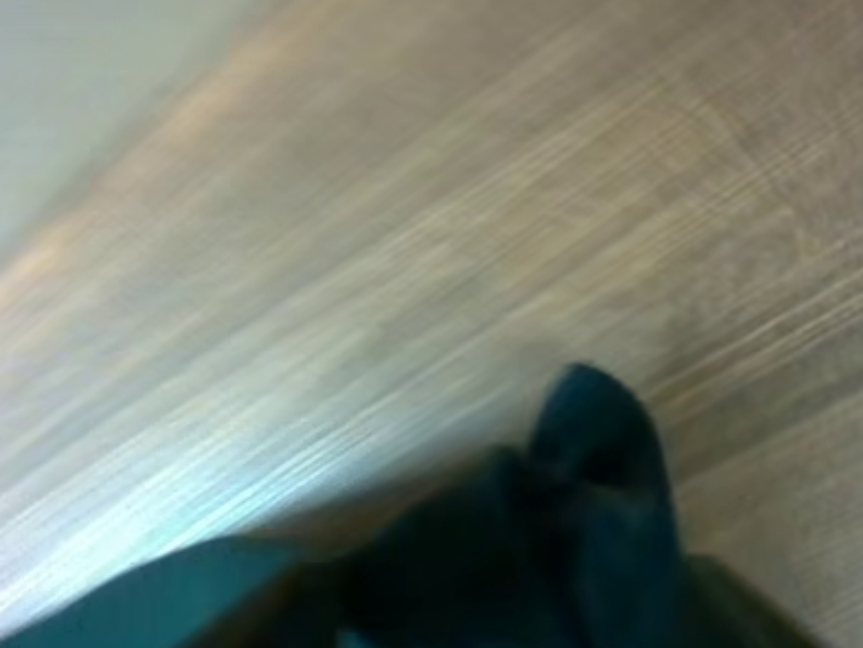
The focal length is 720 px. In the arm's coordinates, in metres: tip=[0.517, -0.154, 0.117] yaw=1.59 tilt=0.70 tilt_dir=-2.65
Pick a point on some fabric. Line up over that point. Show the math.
Fabric: pixel (523, 607)
Spot straight below the gripper: (651, 517)
Gap right in the picture: about -0.039 m
Gap up in the picture: about -0.027 m
Picture right, in the arm's axes = (cos(yaw), sin(yaw)) = (cos(1.59), sin(1.59)) = (-0.019, 1.000)
Picture up, in the arm's axes = (-sin(yaw), cos(yaw)) = (-1.000, -0.019)
Move = gap right * picture right + gap up * picture up = -0.039 * (-0.019, 1.000) + (-0.027) * (-1.000, -0.019) = (0.028, -0.038) m
Target = tip + move = (0.517, -0.154) + (0.028, -0.038) = (0.545, -0.192) m
Length of the move = sqrt(0.028^2 + (-0.038)^2) = 0.047 m
Lined up before the move (within 0.02 m)? 0.047 >= 0.02, so no
